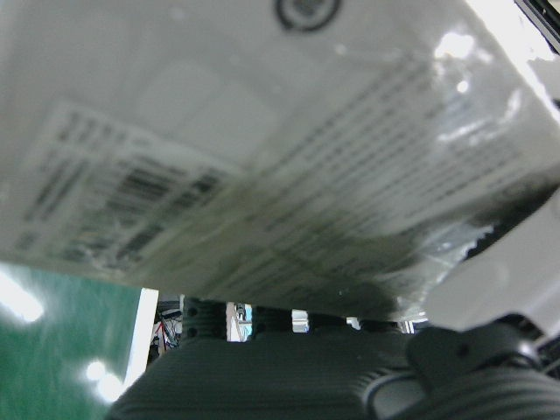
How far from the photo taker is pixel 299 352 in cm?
8.5

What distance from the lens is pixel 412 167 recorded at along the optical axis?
7.1 centimetres

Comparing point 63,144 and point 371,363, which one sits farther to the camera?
point 371,363

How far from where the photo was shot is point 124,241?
78 mm

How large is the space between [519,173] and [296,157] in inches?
1.68

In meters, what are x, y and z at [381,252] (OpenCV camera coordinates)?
(0.022, 0.009, 0.090)

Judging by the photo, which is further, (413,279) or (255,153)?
(413,279)

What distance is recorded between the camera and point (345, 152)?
6.7cm

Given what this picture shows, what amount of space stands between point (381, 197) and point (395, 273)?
0.03m

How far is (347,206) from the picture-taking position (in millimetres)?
77

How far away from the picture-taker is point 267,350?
85 millimetres

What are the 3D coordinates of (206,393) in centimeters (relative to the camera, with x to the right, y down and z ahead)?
(-1.4, 3.3, 7.5)

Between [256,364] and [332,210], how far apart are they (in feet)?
0.11

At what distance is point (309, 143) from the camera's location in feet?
0.21

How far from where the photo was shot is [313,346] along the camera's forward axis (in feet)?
0.28

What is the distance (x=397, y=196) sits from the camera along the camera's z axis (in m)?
0.08

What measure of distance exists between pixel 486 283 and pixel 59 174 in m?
0.07

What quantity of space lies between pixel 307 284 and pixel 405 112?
1.95 inches

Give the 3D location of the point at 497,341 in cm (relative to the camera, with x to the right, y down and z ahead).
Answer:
(3.4, 2.0, 6.4)

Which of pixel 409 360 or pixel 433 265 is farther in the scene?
pixel 433 265
